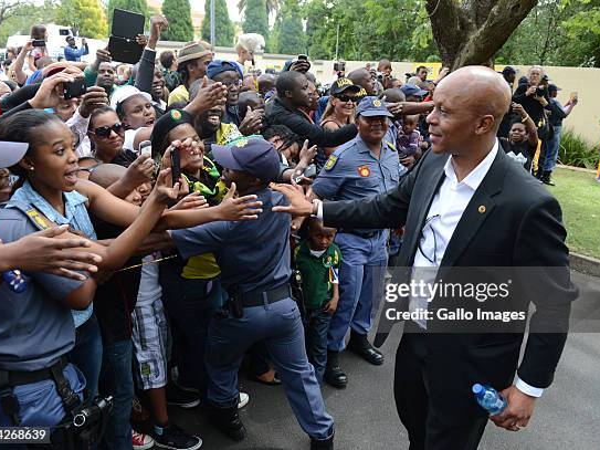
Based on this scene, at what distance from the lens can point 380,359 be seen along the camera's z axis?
13.6 ft

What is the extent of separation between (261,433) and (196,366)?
24.5 inches

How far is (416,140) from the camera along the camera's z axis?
5.91 m

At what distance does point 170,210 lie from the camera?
90.4 inches

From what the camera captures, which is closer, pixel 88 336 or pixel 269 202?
pixel 88 336

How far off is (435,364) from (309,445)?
4.39 feet

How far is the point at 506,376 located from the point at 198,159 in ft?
6.56

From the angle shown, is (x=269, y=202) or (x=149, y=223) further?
(x=269, y=202)

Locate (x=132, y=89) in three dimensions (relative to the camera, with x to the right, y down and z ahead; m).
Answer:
(-1.28, -1.04, 3.92)

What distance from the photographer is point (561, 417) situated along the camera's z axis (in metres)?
3.47

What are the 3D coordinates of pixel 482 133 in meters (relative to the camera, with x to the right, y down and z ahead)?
(0.74, -0.37, 2.05)

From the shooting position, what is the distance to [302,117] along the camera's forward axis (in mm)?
4641

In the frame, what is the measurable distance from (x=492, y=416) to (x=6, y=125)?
227 centimetres

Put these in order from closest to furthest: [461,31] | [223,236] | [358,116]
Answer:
1. [223,236]
2. [358,116]
3. [461,31]

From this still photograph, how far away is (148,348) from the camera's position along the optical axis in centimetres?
293

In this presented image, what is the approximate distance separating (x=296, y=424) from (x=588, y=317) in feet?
12.2

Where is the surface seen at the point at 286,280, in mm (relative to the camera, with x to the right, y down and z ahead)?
(-75, 314, 2893)

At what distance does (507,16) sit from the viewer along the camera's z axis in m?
6.88

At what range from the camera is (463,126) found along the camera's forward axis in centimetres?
203

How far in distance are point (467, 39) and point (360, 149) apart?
4682 mm

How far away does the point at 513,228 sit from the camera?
75.8 inches

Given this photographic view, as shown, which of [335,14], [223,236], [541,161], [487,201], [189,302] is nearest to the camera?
[487,201]

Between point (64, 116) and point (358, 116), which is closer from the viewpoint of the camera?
point (64, 116)
